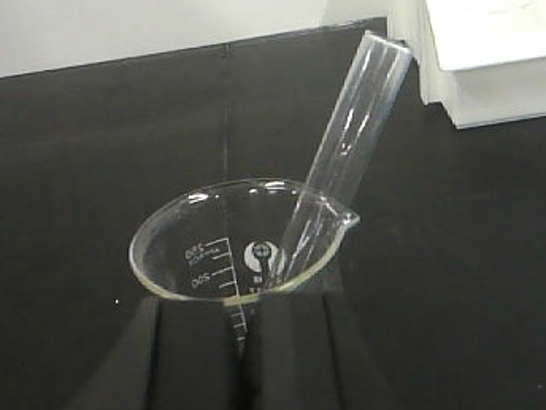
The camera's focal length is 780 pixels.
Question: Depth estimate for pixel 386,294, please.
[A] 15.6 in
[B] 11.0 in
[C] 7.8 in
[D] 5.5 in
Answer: A

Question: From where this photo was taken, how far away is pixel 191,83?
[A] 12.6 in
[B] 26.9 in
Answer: B

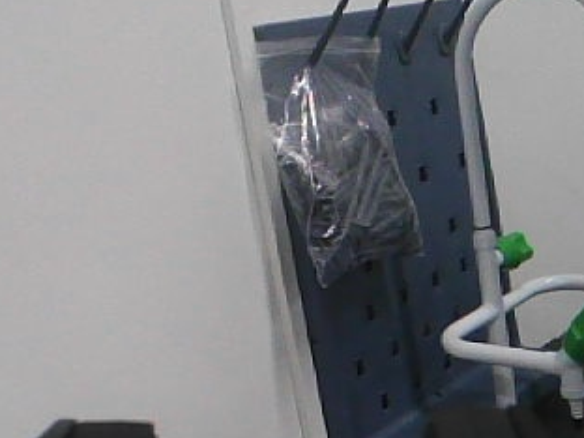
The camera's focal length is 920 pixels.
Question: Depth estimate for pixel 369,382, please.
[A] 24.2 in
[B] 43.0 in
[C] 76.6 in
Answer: B

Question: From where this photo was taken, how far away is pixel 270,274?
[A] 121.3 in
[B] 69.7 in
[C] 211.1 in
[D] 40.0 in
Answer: D

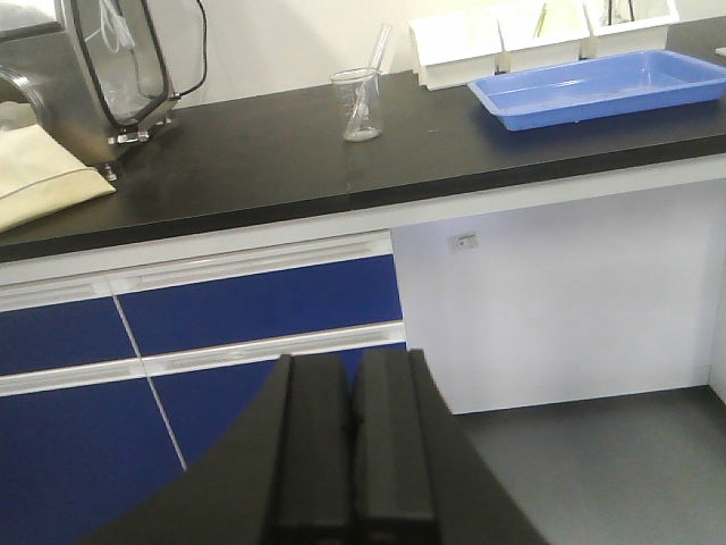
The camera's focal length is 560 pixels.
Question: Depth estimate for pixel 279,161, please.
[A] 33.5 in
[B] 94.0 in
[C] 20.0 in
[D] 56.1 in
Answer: A

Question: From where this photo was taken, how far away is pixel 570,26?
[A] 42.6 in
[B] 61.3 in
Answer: A

